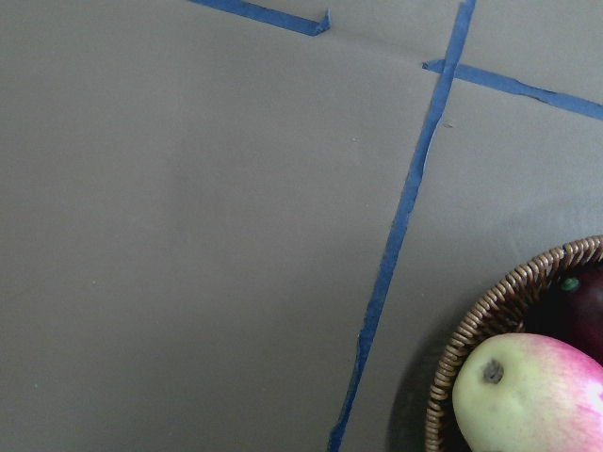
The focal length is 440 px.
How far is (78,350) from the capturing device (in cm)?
29.8

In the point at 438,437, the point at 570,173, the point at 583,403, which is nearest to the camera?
the point at 583,403

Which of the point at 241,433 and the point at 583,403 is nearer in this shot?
the point at 583,403

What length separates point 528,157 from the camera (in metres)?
0.29

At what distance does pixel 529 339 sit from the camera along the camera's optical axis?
9.12 inches

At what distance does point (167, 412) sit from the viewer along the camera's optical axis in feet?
0.97

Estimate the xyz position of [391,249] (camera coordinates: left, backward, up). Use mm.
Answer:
(-60, -294, -17)

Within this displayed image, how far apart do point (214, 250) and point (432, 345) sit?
16.0cm

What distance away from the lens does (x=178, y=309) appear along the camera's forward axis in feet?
0.97

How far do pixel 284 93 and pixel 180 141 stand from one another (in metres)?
0.08

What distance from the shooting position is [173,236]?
0.976ft

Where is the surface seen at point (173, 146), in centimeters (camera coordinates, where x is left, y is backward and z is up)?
(8.8, -29.8, 5.3)

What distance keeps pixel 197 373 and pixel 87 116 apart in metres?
0.19

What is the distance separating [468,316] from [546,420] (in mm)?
64

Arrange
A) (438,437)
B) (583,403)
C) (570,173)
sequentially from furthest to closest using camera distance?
1. (570,173)
2. (438,437)
3. (583,403)

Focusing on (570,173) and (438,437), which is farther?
(570,173)

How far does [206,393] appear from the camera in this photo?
0.972 ft

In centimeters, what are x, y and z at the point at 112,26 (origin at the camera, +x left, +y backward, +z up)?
(13.1, -29.9, 13.6)

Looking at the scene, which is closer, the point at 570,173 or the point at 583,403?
the point at 583,403

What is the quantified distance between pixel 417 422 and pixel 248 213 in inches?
7.13

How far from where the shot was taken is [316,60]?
0.30m

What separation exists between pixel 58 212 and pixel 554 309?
324 millimetres

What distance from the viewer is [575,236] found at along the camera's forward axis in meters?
0.29
